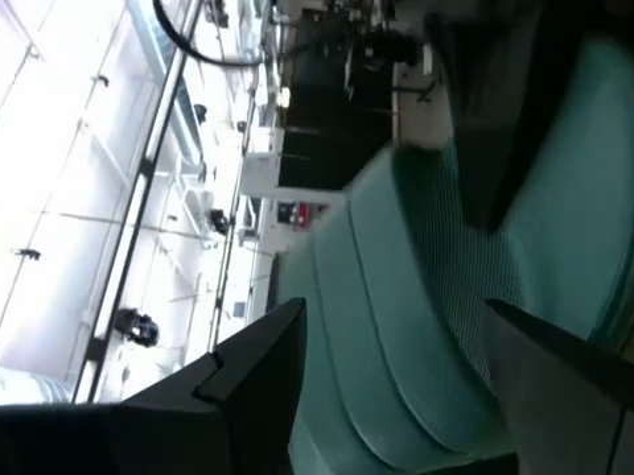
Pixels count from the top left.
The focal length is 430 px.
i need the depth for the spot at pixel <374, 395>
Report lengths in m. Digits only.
0.13
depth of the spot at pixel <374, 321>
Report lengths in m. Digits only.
0.13
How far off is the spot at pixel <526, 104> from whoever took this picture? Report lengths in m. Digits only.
0.11
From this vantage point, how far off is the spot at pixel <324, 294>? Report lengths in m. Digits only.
0.15
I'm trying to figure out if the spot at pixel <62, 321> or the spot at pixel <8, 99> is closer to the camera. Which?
spot at pixel <8, 99>
